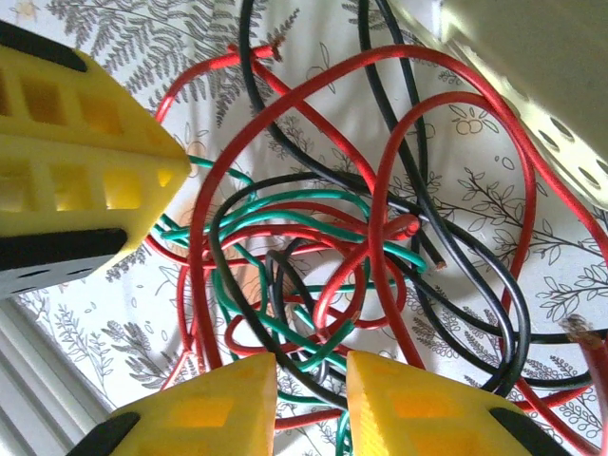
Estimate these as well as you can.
Which of the spot at pixel <64, 316> and the spot at pixel <453, 154> is the camera farther from? Answer: Looks like the spot at pixel <64, 316>.
Please report the distance between the lens and the spot at pixel <175, 430>. Give it in cm. Answer: About 5.9 cm.
Is the spot at pixel <324, 347> more distant from the camera than 30 cm? Write 1 for yes and 0 for no. Answer: 0
How far does the camera sit from the spot at pixel <266, 261> (cm)? Answer: 15.2 cm or so.
Tell me the distance from the camera to the spot at pixel <258, 322>. Give it in cm. Answer: It's roughly 9.9 cm from the lens.
Measure how far the spot at pixel <175, 430> and the spot at pixel <324, 347> are from each other. Give it in cm. Answer: My estimate is 6.8 cm.
What distance separates the spot at pixel <478, 76> from the camera (cm)? Answer: It's 10.7 cm away.
